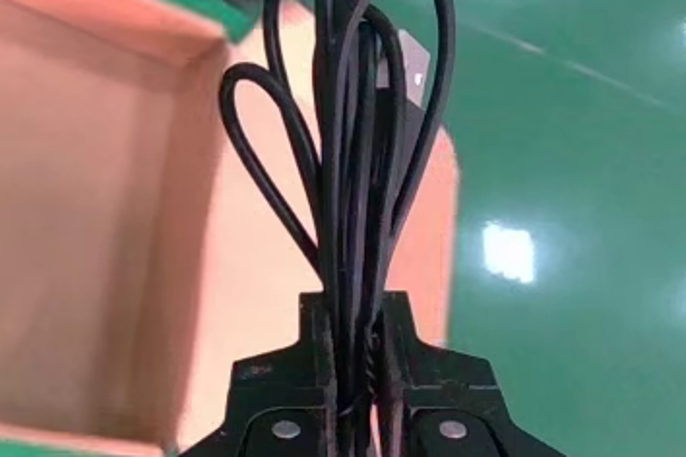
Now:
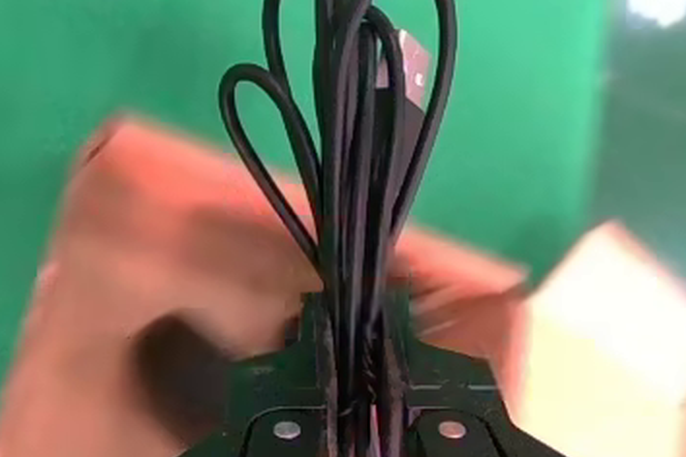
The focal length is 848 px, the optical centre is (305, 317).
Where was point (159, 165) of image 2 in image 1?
out of view
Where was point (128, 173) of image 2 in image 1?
out of view
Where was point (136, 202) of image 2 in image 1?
out of view
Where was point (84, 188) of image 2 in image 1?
out of view
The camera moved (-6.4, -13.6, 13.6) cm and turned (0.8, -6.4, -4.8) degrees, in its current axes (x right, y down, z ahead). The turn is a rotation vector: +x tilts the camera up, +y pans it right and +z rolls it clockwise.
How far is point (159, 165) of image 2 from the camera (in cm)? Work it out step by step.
In image 1: out of view, so can't triangulate
Depth by eye ~ 30.4 cm
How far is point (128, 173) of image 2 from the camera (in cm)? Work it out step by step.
In image 1: out of view, so can't triangulate
Depth by eye ~ 31.0 cm
